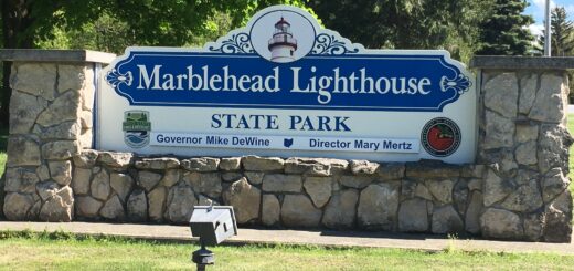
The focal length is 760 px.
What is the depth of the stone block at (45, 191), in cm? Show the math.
Endpoints: (38, 194), (55, 183)
Physical size ≈ 21.1 cm
Apparent size = √((55 − 38)² + (194 − 183)²) = 20 px
Depth = focal length × physical size / apparent size = 760 × 21.1 / 20 = 801.8 cm
